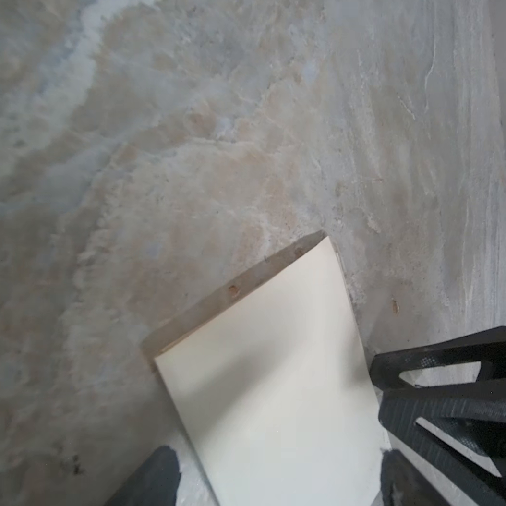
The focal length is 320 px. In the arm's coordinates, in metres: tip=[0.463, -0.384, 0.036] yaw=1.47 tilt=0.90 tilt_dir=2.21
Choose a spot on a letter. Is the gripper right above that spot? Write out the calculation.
Letter: at (274, 394)
Going straight down, the gripper lands at: (225, 438)
Error right in the image ≈ 0.022 m
Error up in the image ≈ 0.010 m
Image right, in the arm's axes = (cos(yaw), sin(yaw)) = (cos(1.47), sin(1.47)) = (0.101, 0.995)
Image up, in the arm's axes = (-sin(yaw), cos(yaw)) = (-0.995, 0.101)
Move = error right · image right + error up · image up = 0.022 · (0.101, 0.995) + 0.010 · (-0.995, 0.101) = (-0.008, 0.023) m
Goal = tip + move = (0.463, -0.384) + (-0.008, 0.023) = (0.455, -0.361) m
Distance to move = √((-0.008)² + 0.023²) = 0.024 m
Lined up (within 0.02 m)? 0.024 ≥ 0.02, so no
